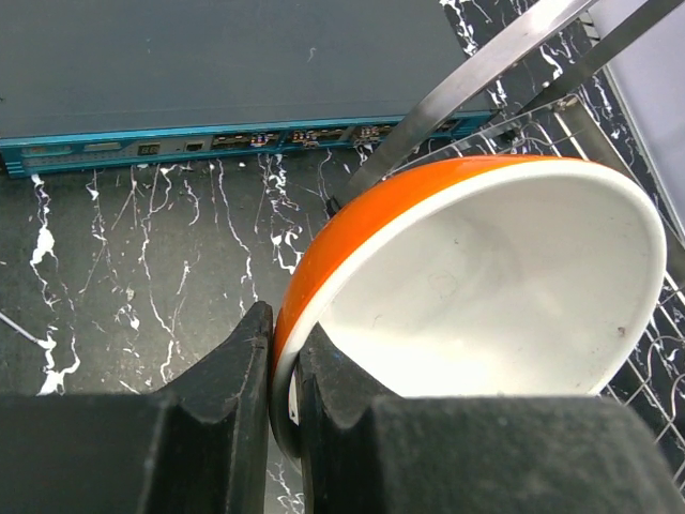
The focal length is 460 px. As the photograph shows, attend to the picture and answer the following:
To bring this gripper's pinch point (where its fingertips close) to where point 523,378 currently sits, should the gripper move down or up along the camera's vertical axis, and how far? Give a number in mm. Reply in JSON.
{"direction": "down", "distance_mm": 24}

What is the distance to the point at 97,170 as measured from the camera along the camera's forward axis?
1.108 feet

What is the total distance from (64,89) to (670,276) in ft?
2.187

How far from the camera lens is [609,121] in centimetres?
66.5

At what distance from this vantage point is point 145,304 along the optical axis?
320 millimetres

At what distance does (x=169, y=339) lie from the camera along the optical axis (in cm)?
31.9

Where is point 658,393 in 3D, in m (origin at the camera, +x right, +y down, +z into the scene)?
(0.326, 0.142, 0.514)

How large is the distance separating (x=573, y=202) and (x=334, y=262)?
0.070 meters

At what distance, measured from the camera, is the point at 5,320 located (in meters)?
0.275

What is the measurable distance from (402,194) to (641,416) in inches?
19.91

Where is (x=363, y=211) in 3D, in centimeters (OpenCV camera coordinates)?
(0.5, -1.1, 11.5)

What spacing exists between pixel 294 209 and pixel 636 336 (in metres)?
0.292

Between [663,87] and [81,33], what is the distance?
0.755 meters

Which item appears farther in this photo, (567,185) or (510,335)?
(510,335)

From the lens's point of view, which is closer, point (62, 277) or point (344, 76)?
point (62, 277)

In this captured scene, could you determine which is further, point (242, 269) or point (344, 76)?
point (344, 76)

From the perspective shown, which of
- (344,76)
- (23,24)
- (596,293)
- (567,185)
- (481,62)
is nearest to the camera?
(567,185)

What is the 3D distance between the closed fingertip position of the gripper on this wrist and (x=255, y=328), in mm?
29

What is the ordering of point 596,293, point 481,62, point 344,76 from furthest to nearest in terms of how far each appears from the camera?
point 344,76, point 481,62, point 596,293

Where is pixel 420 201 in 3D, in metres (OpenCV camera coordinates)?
(0.016, -0.012, 0.101)

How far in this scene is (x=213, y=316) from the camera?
339mm

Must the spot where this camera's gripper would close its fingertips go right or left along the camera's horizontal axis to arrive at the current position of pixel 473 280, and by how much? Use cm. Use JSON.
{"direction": "right", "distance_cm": 6.6}

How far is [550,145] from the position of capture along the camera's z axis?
1.932 feet

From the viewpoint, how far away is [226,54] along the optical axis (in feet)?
1.236

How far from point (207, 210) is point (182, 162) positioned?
0.047m

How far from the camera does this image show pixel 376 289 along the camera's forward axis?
164mm

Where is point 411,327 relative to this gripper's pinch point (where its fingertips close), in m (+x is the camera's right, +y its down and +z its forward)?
(0.044, 0.007, 0.028)
